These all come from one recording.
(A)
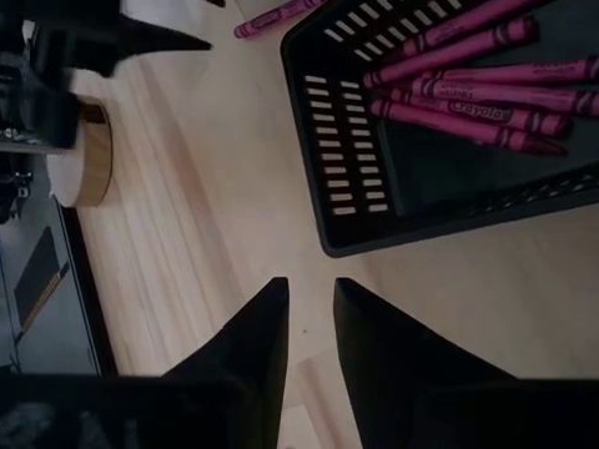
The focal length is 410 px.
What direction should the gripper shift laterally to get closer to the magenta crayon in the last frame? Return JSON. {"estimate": "right"}
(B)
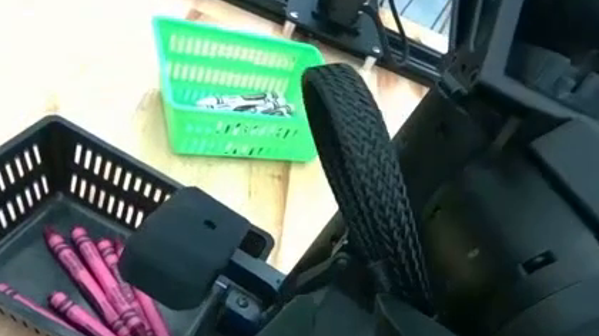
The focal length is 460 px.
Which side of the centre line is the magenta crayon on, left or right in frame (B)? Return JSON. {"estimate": "left"}
